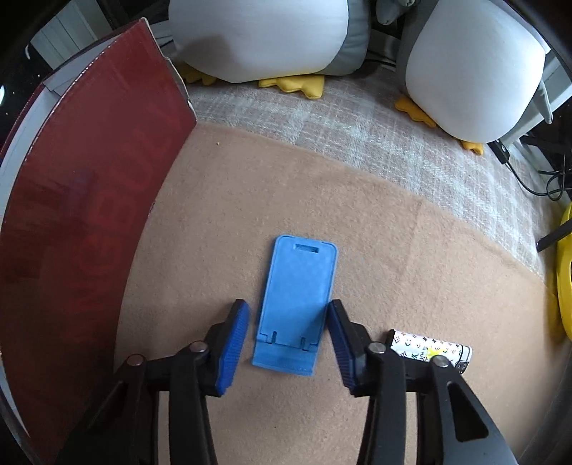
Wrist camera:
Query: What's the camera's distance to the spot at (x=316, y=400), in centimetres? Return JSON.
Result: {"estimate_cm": 11.4}
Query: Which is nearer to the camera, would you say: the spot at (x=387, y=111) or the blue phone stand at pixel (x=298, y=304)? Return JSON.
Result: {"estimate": "blue phone stand at pixel (x=298, y=304)"}
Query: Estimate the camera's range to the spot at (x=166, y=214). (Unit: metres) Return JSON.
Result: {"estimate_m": 0.131}
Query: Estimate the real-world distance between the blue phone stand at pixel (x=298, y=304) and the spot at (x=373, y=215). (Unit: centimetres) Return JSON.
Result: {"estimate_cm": 7.2}
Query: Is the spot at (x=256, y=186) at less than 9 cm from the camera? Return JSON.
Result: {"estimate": false}
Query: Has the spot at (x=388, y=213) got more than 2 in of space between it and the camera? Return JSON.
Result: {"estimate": true}
